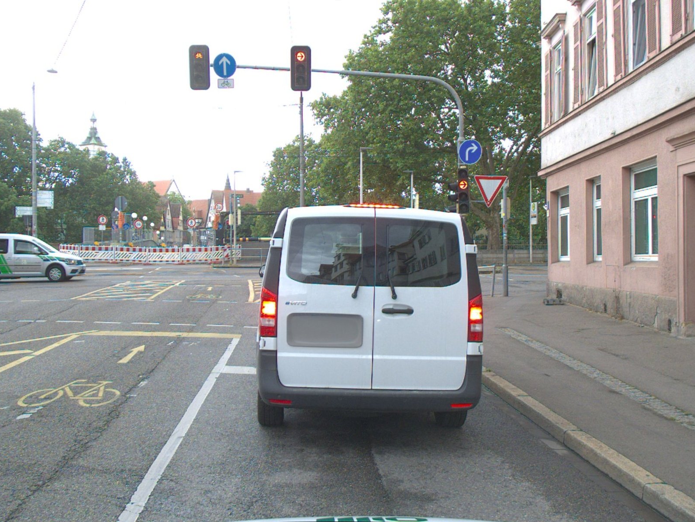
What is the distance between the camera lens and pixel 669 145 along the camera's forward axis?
450 inches

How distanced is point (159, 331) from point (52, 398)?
5730mm

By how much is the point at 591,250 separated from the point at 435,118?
32.4 metres

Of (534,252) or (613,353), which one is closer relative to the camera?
(613,353)

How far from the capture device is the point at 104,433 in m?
6.02

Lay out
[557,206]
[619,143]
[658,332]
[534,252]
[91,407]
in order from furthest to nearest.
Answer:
[534,252] > [557,206] > [619,143] > [658,332] > [91,407]

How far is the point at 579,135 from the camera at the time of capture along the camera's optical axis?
15.7m

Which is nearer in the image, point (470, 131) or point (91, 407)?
point (91, 407)

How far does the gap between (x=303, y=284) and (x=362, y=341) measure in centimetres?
60

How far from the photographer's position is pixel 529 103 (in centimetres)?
1954

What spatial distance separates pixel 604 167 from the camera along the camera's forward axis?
570 inches

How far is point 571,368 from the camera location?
9.70 m

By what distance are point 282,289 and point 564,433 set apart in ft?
9.33

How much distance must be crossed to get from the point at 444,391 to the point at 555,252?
11.7m

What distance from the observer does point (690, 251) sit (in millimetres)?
11442

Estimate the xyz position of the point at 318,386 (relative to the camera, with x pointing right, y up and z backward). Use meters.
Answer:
(-0.21, -0.87, -5.11)

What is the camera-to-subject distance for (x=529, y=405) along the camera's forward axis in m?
7.05

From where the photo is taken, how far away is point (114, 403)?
7.21m

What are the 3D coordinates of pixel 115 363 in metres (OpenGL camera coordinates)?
(-3.17, -1.34, -9.55)

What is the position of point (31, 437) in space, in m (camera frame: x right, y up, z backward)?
(-2.62, -1.39, -5.78)

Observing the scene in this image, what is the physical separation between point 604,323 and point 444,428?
33.8 feet

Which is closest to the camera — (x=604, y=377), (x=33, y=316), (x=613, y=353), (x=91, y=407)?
(x=91, y=407)

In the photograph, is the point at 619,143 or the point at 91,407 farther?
the point at 619,143
